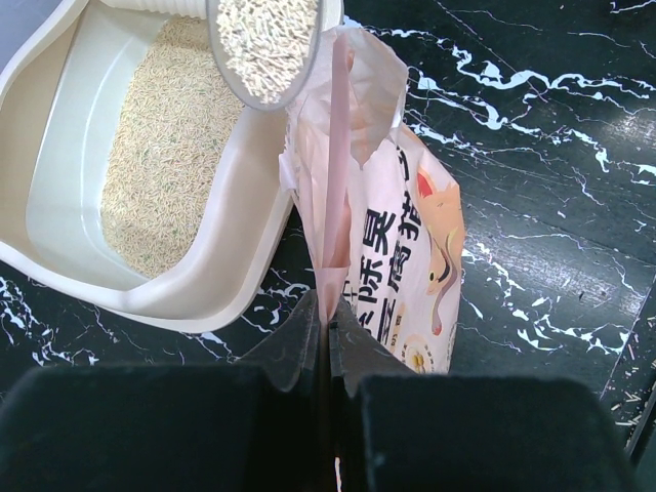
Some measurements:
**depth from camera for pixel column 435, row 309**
11.2 inches

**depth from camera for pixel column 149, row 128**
17.8 inches

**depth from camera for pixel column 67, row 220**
17.4 inches

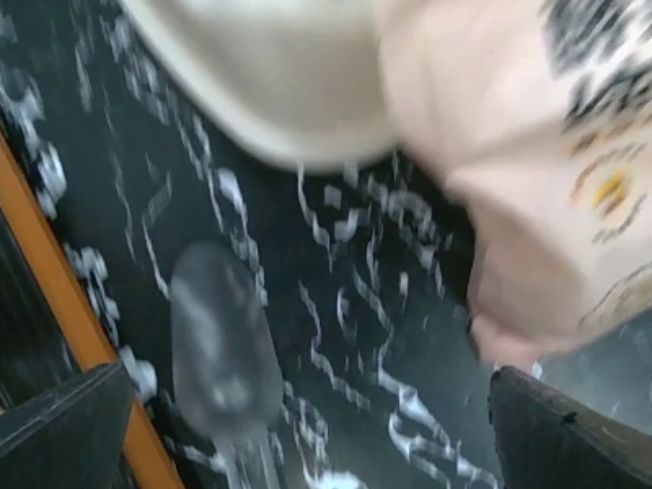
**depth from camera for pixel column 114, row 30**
17.3 inches

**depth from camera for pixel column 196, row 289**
15.3 inches

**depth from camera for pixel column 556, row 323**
11.8 inches

